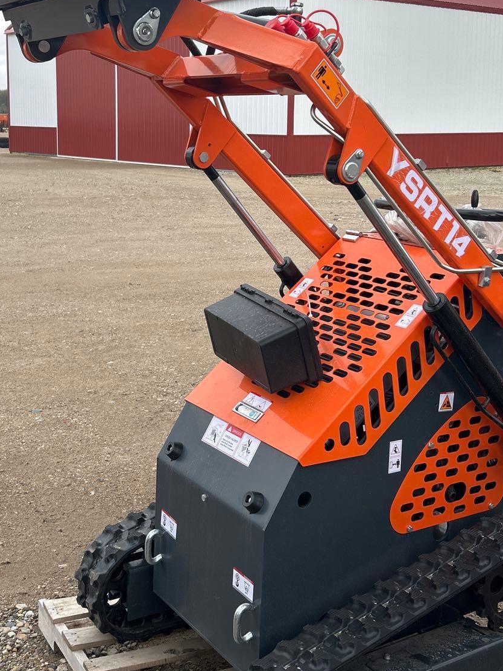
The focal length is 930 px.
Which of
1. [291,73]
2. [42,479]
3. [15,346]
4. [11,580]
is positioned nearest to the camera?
[291,73]

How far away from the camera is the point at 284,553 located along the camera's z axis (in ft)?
9.11

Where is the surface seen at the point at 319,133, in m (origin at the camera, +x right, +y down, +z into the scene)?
(1.58, -4.68, 21.33)

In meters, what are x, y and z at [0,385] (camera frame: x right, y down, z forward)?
(-1.72, 0.34, 6.46)

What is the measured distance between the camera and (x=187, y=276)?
987 centimetres

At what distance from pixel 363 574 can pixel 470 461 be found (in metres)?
0.53

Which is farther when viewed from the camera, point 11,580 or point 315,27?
point 11,580

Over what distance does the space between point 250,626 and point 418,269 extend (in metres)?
1.17

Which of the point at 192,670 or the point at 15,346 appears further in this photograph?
the point at 15,346

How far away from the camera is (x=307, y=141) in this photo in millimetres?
20806

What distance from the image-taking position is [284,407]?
294 centimetres

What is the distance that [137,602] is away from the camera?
11.1 feet

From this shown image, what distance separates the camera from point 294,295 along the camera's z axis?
3458 mm

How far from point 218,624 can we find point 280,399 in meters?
0.72

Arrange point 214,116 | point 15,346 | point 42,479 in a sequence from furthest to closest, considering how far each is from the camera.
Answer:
point 15,346, point 42,479, point 214,116

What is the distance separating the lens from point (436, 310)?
9.40 ft

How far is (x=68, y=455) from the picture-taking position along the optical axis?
5.33m

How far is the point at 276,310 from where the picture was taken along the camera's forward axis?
2.94m

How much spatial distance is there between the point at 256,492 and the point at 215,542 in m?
0.28

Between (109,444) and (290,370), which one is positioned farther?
(109,444)

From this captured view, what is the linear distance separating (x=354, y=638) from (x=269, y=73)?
1633 mm

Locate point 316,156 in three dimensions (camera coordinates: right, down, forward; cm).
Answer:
(150, -411, 2117)

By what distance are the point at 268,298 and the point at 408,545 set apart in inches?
35.6
